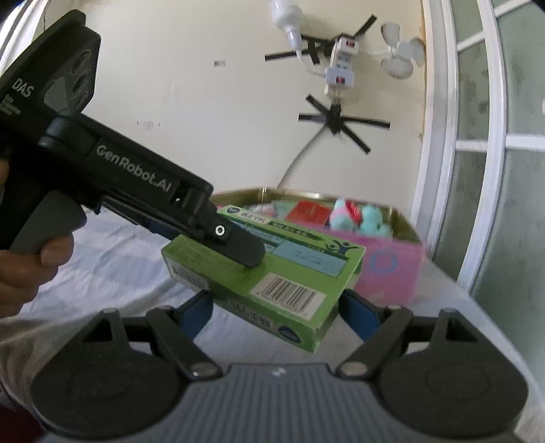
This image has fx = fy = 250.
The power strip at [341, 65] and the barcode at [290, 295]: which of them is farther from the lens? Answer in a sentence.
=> The power strip is deeper.
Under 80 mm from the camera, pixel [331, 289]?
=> no
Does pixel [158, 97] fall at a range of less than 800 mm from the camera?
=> yes
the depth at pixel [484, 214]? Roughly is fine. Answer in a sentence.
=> That's 345 mm.
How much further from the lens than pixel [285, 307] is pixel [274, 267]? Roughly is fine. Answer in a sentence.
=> Pixel [274, 267] is farther by 23 mm.
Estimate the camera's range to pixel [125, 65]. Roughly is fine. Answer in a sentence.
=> The depth is 552 mm.
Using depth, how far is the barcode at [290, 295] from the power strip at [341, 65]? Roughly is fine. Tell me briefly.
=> Looks like 606 mm.
